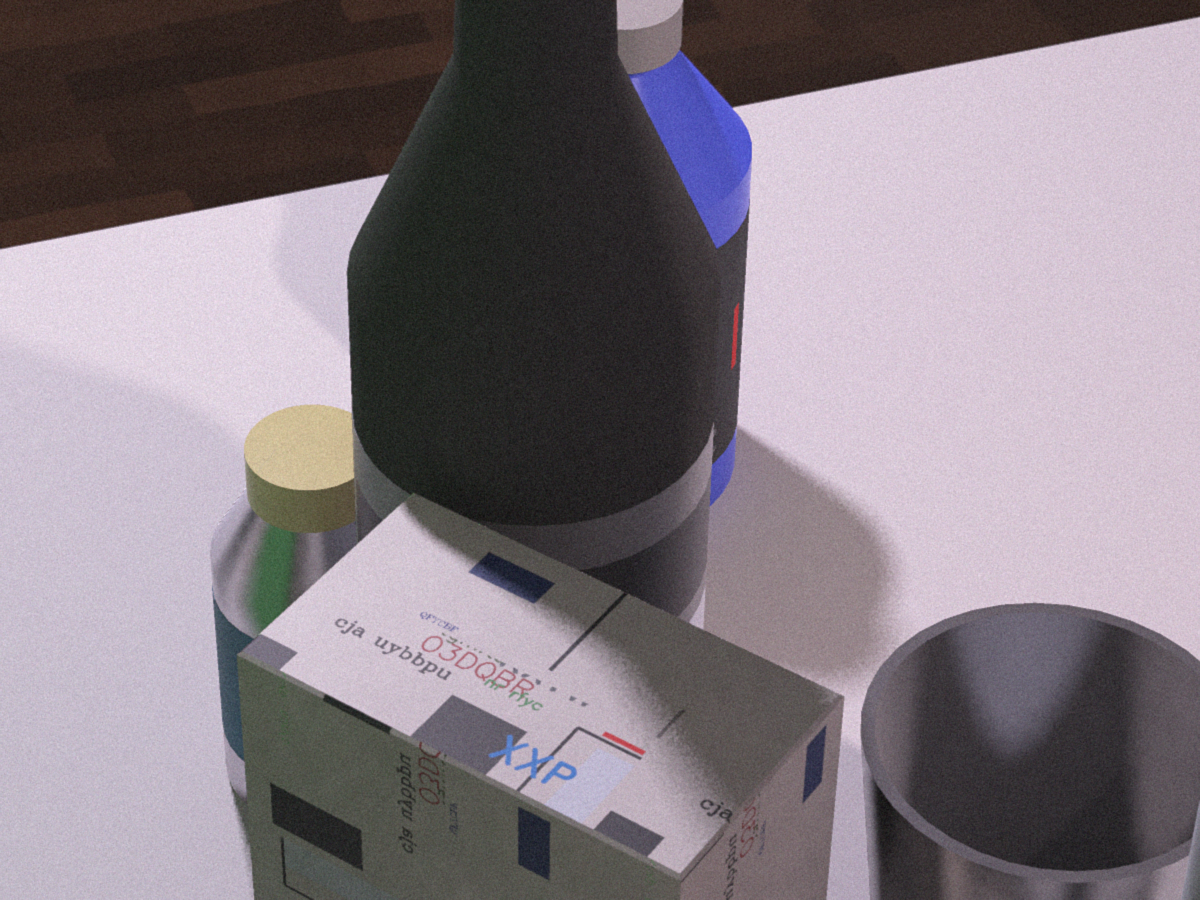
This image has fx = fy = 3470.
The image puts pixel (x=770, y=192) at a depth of 103.7 cm.
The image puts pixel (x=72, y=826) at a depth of 83.7 cm.
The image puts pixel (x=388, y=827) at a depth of 66.2 cm.
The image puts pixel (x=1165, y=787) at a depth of 74.5 cm.
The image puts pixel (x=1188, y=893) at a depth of 60.3 cm.
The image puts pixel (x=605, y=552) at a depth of 70.7 cm.
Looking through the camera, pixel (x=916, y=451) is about 94.8 cm away.
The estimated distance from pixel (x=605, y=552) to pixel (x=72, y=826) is 19.6 cm.
